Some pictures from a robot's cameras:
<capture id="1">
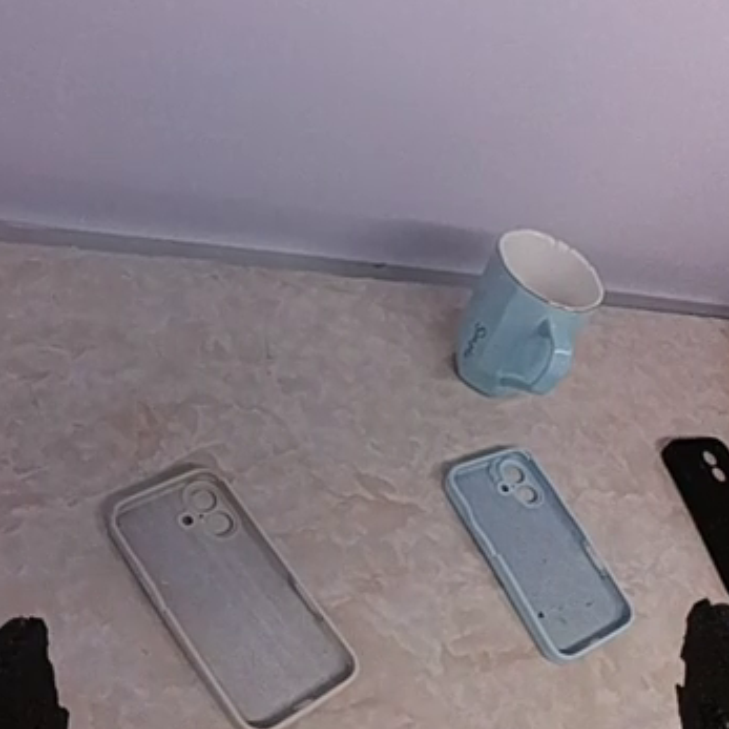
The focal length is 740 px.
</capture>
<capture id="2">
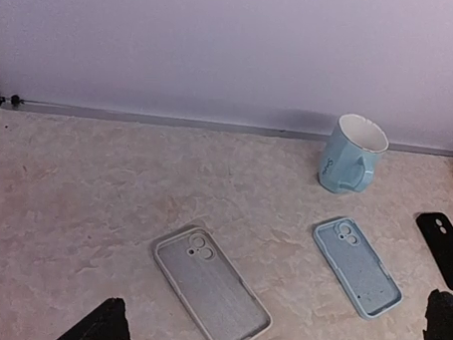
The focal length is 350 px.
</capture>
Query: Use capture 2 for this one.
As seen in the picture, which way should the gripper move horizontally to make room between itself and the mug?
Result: left
